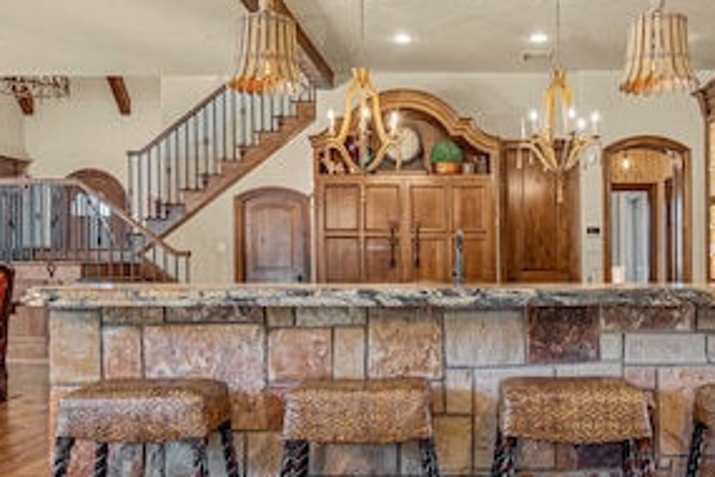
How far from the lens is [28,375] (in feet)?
26.8

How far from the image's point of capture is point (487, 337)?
276 centimetres

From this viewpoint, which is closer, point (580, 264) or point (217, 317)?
point (217, 317)

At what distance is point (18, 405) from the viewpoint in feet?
21.3

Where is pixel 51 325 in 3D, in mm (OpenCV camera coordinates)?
(-1035, 305, 3018)

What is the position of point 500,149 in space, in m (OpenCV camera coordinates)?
(1.43, -0.88, 7.92)

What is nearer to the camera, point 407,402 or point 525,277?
point 407,402

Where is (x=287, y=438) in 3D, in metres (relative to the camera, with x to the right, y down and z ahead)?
(-0.19, 0.59, 2.45)

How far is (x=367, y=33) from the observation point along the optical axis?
708 cm

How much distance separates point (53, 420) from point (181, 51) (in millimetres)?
5739

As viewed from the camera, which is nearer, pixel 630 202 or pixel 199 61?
pixel 199 61

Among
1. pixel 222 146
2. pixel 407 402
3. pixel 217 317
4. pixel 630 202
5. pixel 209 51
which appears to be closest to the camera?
pixel 407 402

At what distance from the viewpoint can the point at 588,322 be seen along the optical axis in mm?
2698

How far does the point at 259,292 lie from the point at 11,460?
2744mm

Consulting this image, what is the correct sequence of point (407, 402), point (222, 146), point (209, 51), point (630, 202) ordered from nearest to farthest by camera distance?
point (407, 402), point (209, 51), point (222, 146), point (630, 202)

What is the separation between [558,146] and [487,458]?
224 inches

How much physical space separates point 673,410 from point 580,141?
3490 millimetres

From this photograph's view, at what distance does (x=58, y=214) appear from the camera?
10.6m

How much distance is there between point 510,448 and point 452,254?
536 cm

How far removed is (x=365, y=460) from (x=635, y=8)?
15.1 feet

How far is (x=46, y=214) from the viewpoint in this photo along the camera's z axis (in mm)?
9750

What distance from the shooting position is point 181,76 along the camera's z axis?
31.2 feet

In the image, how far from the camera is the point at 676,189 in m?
8.24
